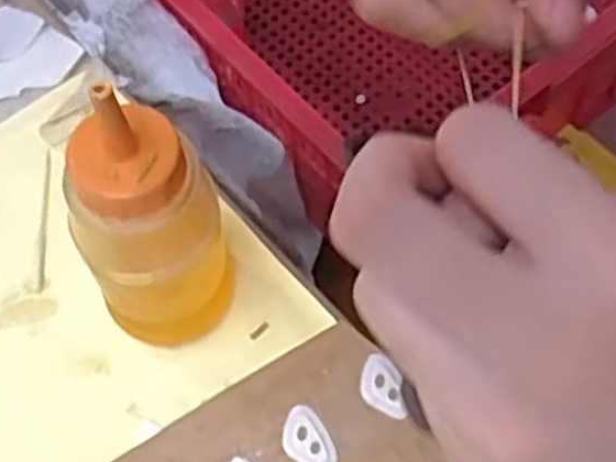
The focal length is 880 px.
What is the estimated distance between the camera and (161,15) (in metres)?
0.708

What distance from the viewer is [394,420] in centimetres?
33.3

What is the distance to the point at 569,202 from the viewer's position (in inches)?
6.82

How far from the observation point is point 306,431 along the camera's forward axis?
329mm

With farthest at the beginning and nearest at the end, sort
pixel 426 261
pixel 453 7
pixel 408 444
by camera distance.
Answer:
pixel 408 444 → pixel 453 7 → pixel 426 261

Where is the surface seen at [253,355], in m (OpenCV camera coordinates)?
(-0.021, 0.049, 0.347)

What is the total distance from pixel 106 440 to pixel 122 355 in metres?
0.034

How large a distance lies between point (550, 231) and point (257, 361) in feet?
0.634

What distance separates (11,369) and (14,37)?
0.163m

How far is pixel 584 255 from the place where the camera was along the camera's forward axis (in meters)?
0.167

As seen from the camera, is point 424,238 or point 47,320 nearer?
point 424,238

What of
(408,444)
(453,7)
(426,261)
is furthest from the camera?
(408,444)

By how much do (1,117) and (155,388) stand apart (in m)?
0.149

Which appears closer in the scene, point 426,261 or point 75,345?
point 426,261

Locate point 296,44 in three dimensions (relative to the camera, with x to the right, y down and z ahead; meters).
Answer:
(-0.012, -0.189, 0.885)

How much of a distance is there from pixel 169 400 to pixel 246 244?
69mm

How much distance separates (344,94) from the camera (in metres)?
0.855

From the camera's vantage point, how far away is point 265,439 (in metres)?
0.330

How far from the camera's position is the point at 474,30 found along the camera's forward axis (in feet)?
0.760

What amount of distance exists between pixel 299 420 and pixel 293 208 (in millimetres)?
425

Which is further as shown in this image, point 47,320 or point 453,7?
point 47,320

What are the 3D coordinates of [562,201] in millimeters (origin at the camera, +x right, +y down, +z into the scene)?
(50, -6, 174)

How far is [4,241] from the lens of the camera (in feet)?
1.207
